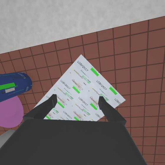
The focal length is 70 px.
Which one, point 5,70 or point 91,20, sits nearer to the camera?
point 5,70

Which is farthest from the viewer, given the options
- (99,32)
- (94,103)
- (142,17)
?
(142,17)

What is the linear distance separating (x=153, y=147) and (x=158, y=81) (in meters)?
0.259

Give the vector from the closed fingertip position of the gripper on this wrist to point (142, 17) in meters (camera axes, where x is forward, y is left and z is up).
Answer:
(0.540, -0.606, 0.681)

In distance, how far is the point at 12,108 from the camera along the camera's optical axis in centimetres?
28.6

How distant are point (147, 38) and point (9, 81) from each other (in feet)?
1.273

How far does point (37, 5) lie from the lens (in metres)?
0.754

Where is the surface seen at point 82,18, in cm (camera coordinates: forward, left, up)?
(73.4, 0.5, 70.0)

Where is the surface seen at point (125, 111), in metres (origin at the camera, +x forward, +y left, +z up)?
(0.236, -0.150, -0.103)

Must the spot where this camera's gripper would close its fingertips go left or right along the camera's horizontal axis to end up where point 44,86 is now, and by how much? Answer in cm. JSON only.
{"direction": "left", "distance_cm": 13.1}

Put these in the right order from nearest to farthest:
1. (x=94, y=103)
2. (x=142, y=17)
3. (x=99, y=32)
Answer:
(x=99, y=32), (x=94, y=103), (x=142, y=17)

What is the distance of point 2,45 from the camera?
909mm

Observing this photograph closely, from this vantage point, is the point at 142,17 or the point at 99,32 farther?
the point at 142,17

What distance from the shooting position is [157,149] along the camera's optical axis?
0.843 feet

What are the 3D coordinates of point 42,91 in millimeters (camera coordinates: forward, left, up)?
(255, 152, -33)

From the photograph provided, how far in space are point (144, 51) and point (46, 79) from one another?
1.033 feet

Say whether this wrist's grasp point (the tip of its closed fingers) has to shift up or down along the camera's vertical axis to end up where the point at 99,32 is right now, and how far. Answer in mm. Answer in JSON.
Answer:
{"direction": "up", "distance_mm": 174}

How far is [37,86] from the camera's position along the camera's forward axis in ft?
0.829

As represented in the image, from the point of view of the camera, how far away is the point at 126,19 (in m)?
0.694

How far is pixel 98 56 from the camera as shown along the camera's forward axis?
0.673ft

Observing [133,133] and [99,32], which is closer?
[99,32]

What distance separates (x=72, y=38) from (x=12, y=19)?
1.202 metres

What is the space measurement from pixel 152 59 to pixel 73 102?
0.277 m

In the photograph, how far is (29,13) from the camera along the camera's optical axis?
78.2cm

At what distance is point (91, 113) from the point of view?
25.3 centimetres

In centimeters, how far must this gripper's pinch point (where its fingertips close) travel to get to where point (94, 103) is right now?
12.5

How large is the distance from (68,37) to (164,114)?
95.5 cm
